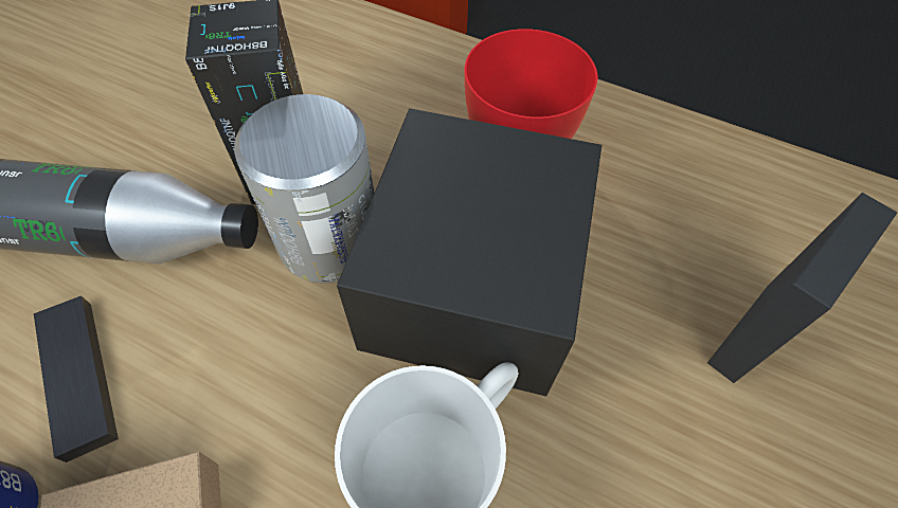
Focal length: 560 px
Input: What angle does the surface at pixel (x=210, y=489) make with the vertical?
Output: 0 deg
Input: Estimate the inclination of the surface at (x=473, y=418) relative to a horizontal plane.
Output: 87 deg
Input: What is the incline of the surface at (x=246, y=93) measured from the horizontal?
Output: 90 deg
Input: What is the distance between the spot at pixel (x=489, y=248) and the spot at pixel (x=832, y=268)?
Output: 17.2 centimetres
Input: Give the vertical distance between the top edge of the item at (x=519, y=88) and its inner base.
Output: 8.2 centimetres
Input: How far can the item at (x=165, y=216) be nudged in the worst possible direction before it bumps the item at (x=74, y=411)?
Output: 2.6 centimetres
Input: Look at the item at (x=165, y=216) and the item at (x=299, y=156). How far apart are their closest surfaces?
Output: 1.0 centimetres
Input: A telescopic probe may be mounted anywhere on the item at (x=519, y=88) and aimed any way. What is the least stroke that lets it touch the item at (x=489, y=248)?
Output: 1.3 centimetres
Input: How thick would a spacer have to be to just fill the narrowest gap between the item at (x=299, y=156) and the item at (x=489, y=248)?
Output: 0.9 centimetres
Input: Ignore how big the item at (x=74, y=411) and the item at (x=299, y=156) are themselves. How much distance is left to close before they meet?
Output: 12.6 centimetres
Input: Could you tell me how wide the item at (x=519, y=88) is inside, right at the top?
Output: 8.9 centimetres
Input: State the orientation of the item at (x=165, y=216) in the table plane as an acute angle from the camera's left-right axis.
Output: 6 deg
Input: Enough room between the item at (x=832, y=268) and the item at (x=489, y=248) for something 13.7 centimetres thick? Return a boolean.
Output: False
